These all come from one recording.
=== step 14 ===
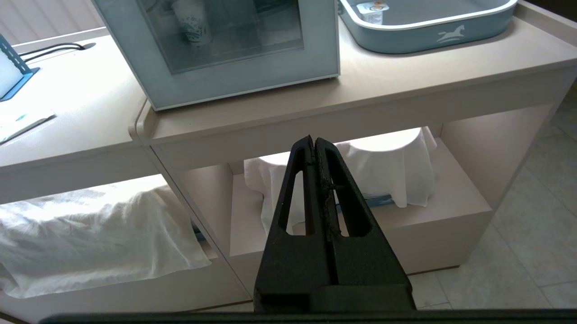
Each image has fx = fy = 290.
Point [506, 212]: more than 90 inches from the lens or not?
No
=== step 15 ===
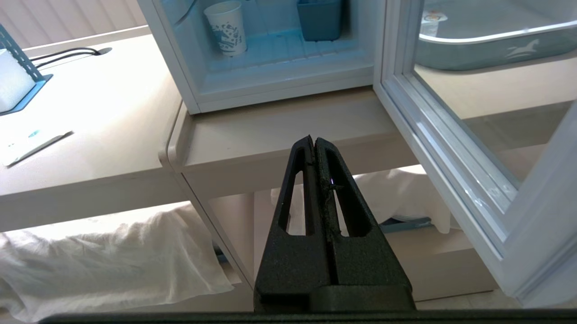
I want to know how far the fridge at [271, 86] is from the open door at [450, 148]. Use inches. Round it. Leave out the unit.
12
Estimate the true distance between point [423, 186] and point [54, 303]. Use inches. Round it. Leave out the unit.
44
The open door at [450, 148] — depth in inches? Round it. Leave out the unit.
13
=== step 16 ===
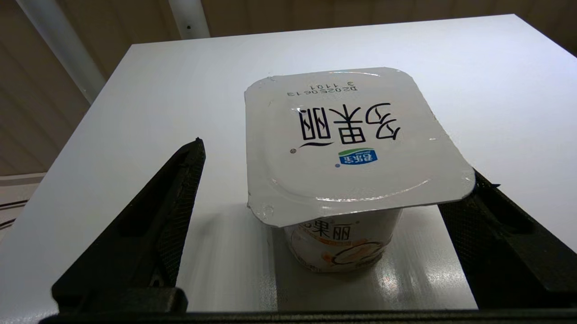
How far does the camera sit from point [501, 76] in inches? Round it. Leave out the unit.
8
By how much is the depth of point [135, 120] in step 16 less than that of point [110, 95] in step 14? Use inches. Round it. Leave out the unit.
19
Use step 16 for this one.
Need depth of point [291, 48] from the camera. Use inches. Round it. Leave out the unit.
10
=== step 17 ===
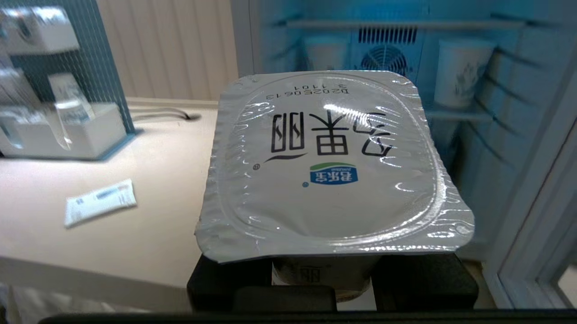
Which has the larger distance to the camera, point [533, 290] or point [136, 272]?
point [136, 272]
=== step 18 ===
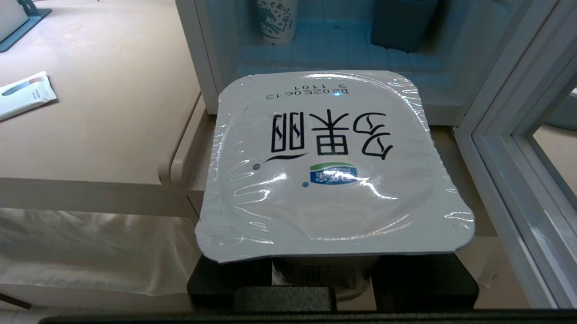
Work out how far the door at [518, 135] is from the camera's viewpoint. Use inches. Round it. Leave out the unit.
12
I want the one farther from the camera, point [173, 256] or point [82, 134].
point [173, 256]
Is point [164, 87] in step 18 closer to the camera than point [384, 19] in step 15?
No
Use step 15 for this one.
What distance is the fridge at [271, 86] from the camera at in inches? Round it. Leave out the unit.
20
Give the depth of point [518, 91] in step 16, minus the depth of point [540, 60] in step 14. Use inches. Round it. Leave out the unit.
-13
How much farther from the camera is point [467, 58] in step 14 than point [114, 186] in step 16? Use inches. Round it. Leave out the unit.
16
